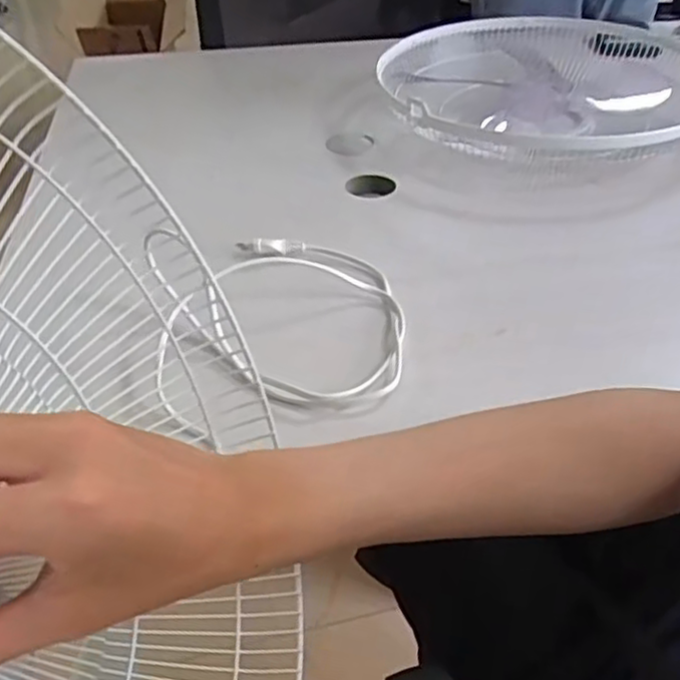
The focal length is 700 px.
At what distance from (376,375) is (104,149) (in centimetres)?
27.7

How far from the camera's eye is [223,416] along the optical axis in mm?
544

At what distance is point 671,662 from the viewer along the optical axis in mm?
504

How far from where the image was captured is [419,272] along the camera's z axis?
683mm

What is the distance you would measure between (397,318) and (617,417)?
29.7cm

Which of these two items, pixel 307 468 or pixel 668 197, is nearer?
pixel 307 468

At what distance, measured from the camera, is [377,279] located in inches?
26.82

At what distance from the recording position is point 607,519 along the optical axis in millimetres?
347

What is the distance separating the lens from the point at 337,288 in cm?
66.5

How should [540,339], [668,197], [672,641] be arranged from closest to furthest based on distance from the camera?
[672,641] → [540,339] → [668,197]

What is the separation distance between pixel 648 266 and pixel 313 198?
36.8 cm

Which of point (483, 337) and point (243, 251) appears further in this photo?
point (243, 251)

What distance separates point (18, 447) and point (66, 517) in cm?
3.0

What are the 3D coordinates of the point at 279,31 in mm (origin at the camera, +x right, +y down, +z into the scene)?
(-165, -854, 2046)

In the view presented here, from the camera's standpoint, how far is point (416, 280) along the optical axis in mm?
672

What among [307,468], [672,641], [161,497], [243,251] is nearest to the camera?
[161,497]

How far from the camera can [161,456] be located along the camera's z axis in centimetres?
27.2

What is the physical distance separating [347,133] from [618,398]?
26.45 inches

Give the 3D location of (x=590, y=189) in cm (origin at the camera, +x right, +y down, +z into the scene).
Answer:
(28.7, -17.1, 80.2)

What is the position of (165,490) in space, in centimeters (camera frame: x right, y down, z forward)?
(-6.3, 5.6, 25.6)

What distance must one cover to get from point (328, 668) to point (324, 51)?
3.160ft

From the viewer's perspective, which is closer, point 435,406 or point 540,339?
point 435,406

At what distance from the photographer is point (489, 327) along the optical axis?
2.014 ft
